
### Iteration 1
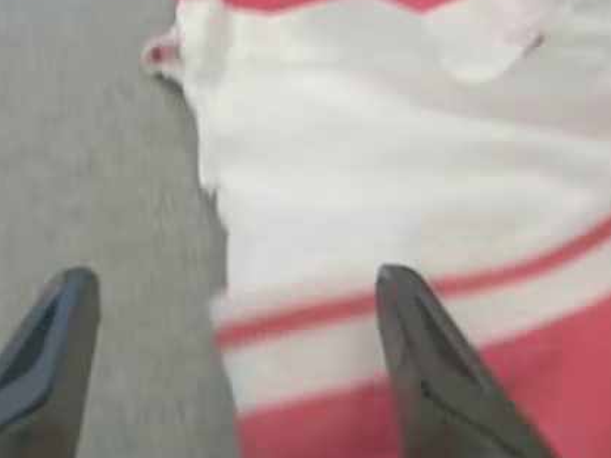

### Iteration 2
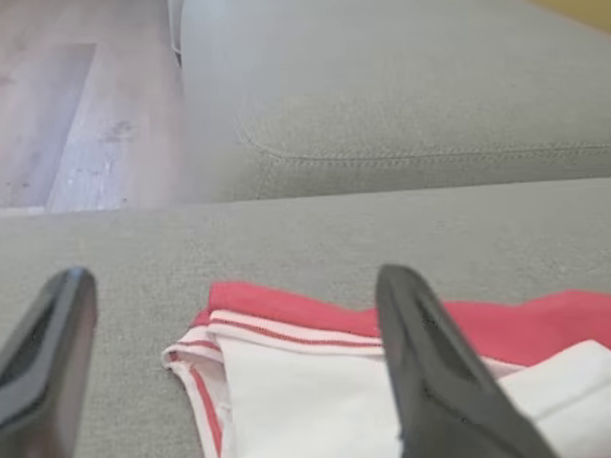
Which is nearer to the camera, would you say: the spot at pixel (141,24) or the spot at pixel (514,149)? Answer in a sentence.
Checking the spot at pixel (141,24) against the spot at pixel (514,149), the one with less depth is the spot at pixel (514,149).
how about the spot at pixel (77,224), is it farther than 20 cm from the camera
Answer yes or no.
yes
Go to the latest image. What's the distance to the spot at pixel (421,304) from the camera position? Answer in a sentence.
The distance between the lens and the spot at pixel (421,304) is 9.8 cm.
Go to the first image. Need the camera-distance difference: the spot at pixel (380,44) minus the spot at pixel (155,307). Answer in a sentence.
The depth of the spot at pixel (380,44) minus the depth of the spot at pixel (155,307) comes out to 4.2 cm.
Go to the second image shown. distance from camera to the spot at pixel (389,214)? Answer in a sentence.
The camera depth at the spot at pixel (389,214) is 42.1 cm.
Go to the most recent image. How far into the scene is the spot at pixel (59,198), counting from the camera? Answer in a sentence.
The picture puts the spot at pixel (59,198) at a depth of 126.2 cm.
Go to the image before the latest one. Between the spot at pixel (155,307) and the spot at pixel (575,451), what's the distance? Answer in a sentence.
A string stretched from the spot at pixel (155,307) to the spot at pixel (575,451) would measure 7.8 cm.
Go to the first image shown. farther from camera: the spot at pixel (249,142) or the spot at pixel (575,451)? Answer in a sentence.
Of the two, the spot at pixel (249,142) and the spot at pixel (575,451), the farther is the spot at pixel (249,142).
